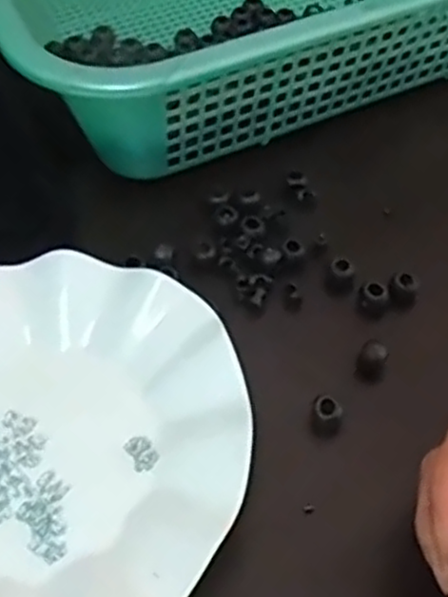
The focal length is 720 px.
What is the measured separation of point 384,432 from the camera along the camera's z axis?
0.347 metres

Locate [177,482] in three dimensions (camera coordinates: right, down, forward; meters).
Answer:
(-0.019, 0.077, 0.314)

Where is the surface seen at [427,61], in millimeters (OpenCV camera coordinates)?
(127, -148, 432)

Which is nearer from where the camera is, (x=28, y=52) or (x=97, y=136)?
(x=28, y=52)

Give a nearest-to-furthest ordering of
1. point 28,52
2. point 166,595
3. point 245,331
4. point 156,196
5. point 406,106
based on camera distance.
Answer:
1. point 166,595
2. point 28,52
3. point 245,331
4. point 156,196
5. point 406,106

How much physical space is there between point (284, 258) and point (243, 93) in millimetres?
90

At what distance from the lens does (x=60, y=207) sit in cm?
40.1

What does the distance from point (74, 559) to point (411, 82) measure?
33.3 centimetres

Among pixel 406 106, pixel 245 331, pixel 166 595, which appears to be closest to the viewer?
pixel 166 595

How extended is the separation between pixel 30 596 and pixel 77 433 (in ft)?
0.224

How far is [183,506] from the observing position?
12.00 inches

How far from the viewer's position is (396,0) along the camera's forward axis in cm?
35.0

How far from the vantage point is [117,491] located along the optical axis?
1.046 ft

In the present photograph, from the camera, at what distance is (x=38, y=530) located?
1.018 ft

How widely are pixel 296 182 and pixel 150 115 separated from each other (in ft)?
0.304

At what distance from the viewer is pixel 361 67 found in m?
0.404

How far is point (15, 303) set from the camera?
362 mm

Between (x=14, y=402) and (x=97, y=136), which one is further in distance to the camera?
(x=97, y=136)

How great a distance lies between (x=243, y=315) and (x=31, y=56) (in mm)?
160

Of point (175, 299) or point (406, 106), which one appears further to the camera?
point (406, 106)

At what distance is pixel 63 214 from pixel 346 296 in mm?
160

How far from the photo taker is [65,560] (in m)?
0.303

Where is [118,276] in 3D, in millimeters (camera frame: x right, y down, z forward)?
(-51, -11, 361)
